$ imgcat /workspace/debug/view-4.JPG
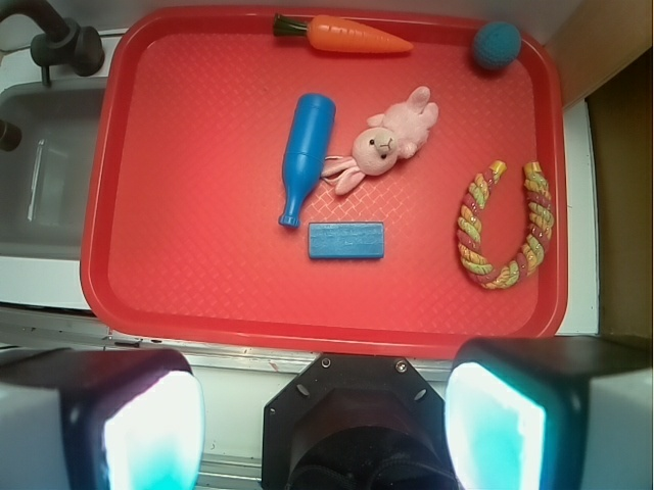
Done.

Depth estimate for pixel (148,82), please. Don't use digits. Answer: Thirty-one centimetres
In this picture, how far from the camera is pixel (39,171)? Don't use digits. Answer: Thirty-one centimetres
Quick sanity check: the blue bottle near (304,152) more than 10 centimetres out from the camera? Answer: Yep
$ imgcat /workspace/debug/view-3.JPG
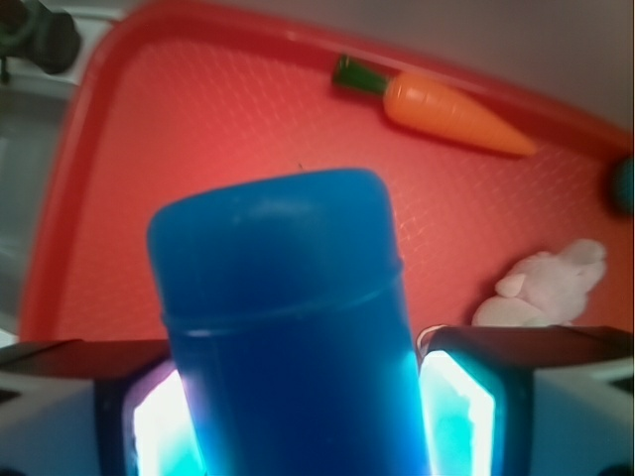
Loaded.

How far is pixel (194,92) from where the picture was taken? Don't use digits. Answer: Twenty centimetres
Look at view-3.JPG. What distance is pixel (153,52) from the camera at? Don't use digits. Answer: Twenty centimetres
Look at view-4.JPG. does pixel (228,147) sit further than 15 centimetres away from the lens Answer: Yep
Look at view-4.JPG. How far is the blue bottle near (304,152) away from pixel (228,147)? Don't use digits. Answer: Eight centimetres
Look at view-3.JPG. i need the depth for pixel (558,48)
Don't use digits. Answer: Eighteen centimetres
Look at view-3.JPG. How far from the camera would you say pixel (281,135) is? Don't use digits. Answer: Twenty centimetres
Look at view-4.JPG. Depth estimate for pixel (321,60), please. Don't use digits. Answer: Thirty centimetres
